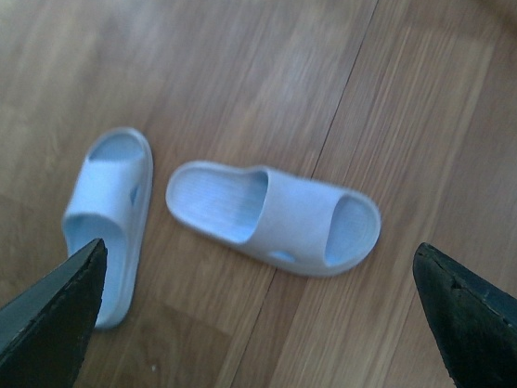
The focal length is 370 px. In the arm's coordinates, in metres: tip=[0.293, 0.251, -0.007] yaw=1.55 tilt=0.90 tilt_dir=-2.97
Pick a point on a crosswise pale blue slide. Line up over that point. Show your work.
Crosswise pale blue slide: at (271, 219)
Spot straight below the gripper: (304, 295)
Gap right in the image ≈ -0.029 m
Gap up in the image ≈ 0.074 m
Image right, in the arm's axes = (cos(yaw), sin(yaw)) = (cos(1.55), sin(1.55)) = (0.021, 1.000)
Image up, in the arm's axes = (-sin(yaw), cos(yaw)) = (-1.000, 0.021)
Move = gap right · image right + gap up · image up = -0.029 · (0.021, 1.000) + 0.074 · (-1.000, 0.021) = (-0.075, -0.027) m
New position = tip + move = (0.293, 0.251) + (-0.075, -0.027) = (0.218, 0.224) m
Distance to move = √((-0.075)² + (-0.027)²) = 0.080 m
Lined up before moving (within 0.02 m)? 0.080 ≥ 0.02, so no
